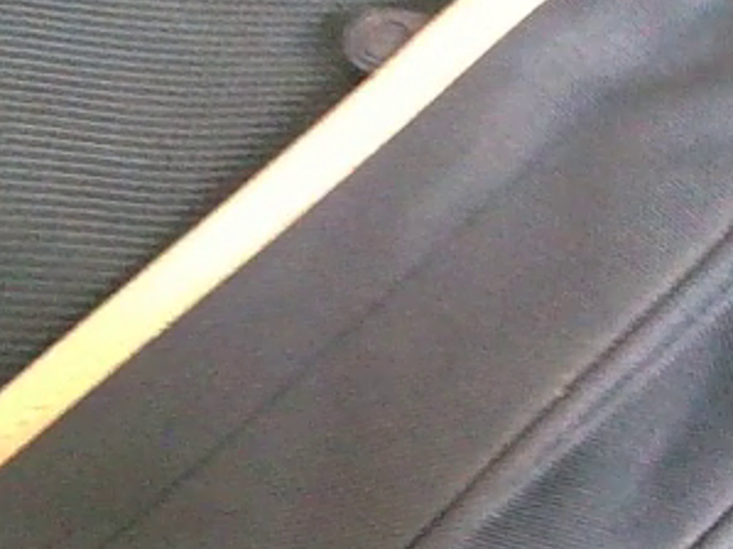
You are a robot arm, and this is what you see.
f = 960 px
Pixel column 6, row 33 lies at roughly 17 centimeters from the camera.
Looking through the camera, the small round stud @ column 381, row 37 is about 17 centimeters away.
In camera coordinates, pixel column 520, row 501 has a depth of 16 centimeters.
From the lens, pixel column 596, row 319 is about 15 centimeters away.
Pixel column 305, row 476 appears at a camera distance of 15 centimeters.
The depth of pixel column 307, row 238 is 15 centimeters.
